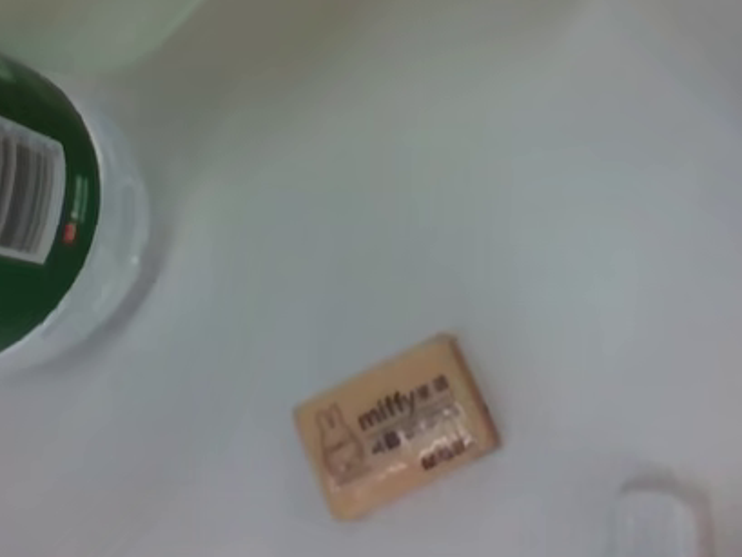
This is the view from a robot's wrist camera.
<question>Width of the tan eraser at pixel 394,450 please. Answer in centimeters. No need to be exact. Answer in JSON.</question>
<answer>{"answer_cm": 2}</answer>
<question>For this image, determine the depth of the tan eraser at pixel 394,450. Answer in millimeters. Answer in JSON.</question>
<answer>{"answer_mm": 192}</answer>
